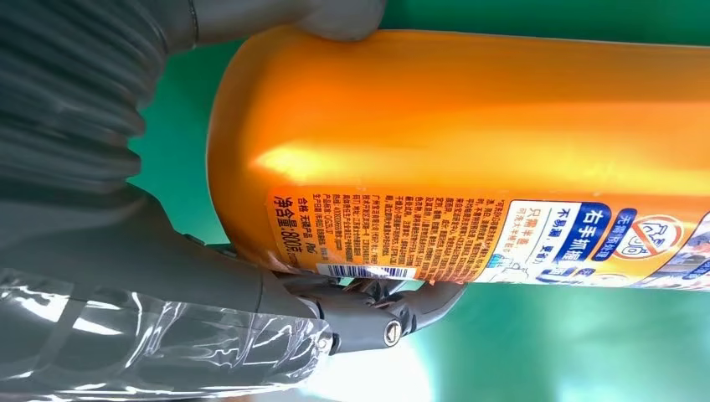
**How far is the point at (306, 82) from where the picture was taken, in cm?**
The camera is 12.1 centimetres from the point at (306, 82).

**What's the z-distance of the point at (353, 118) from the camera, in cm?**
The point at (353, 118) sits about 11.8 centimetres away.

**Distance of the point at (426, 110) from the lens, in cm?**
It's 11.7 centimetres away.

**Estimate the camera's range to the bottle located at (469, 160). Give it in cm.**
It's about 11.7 centimetres away.

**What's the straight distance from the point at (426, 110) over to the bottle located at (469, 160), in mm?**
Best guess: 21 millimetres.

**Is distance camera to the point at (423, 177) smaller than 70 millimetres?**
no

